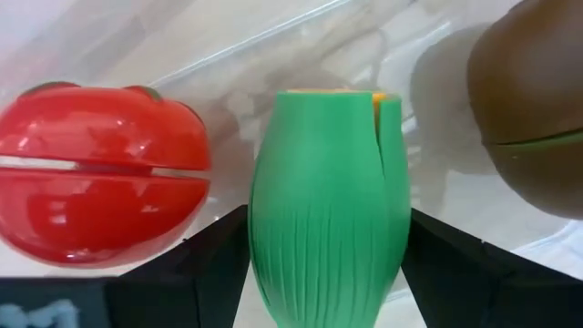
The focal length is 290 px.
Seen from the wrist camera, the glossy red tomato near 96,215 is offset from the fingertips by 6 cm to the left.
